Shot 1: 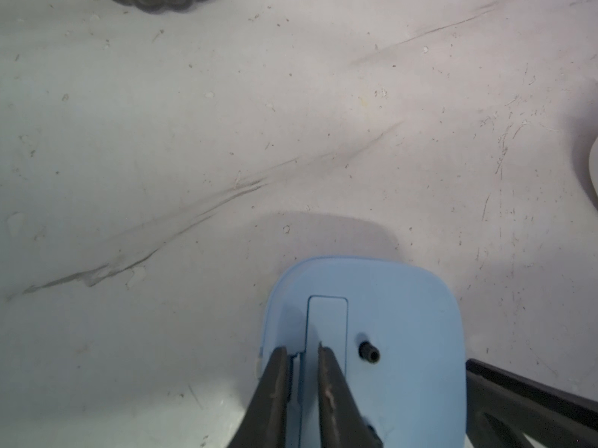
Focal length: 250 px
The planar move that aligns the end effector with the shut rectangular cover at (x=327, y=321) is 0.3 inches right and 0.3 inches up.
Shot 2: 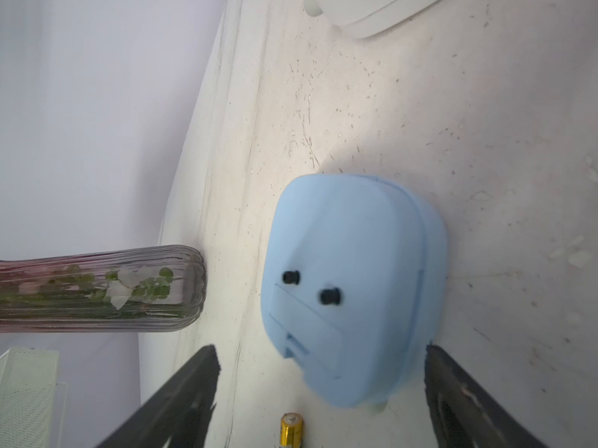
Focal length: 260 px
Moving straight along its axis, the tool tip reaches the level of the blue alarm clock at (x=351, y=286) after 0.7 inches.
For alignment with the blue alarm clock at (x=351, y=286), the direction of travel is right.
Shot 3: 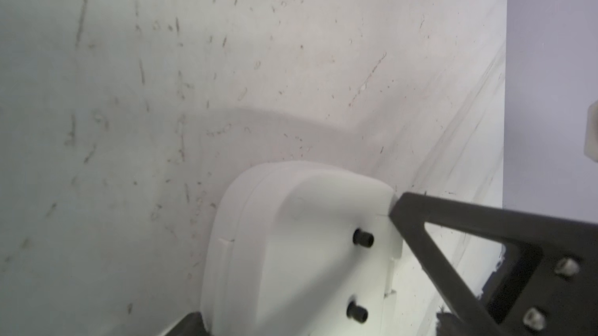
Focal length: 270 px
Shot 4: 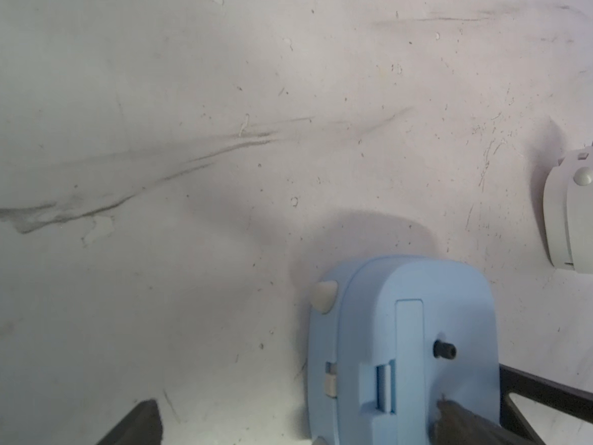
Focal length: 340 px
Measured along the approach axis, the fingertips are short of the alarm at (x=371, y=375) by 1.0 inches.
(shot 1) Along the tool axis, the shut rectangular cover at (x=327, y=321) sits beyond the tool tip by 0.4 inches.
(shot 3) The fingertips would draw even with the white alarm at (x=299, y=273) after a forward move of 0.4 inches.
